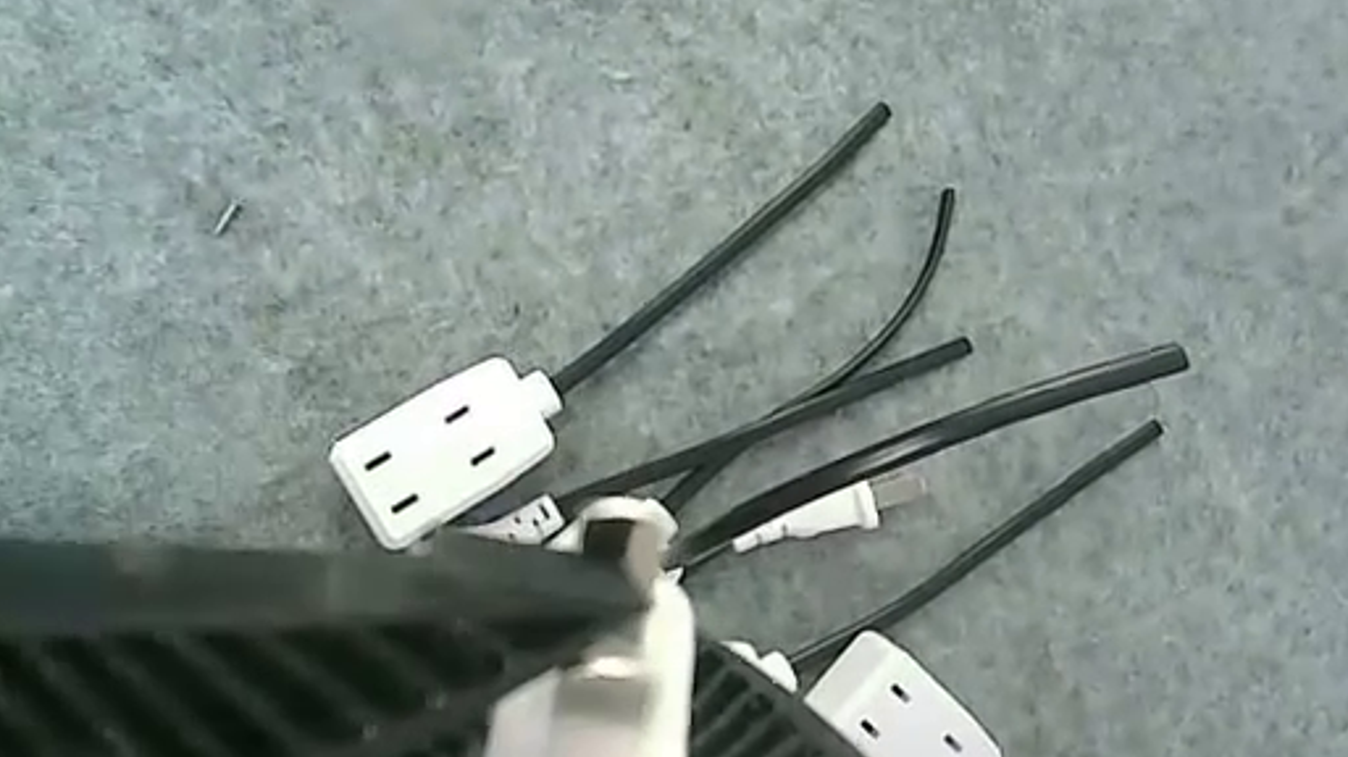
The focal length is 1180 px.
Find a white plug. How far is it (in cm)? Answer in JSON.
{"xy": [450, 445], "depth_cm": 28.5}
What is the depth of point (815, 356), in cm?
33.0
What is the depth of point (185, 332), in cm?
29.2
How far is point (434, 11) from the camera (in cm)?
31.6
